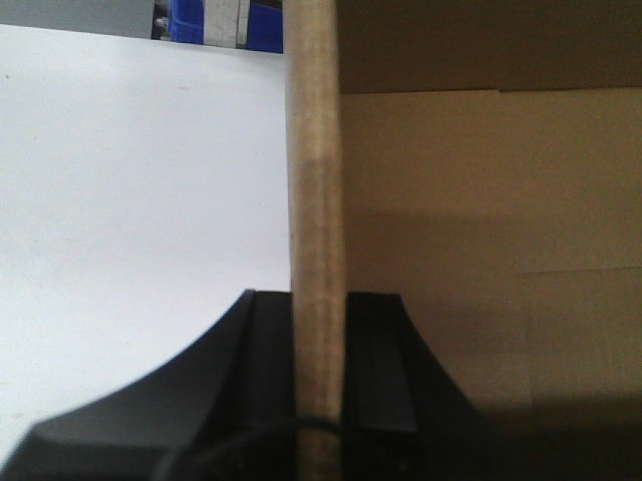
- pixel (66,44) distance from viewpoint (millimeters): 690
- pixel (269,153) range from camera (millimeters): 592
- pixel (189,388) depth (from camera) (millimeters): 73
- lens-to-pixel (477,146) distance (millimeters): 333
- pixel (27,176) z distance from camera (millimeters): 495
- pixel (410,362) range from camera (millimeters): 88
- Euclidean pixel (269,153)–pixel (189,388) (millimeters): 530
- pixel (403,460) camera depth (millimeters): 69
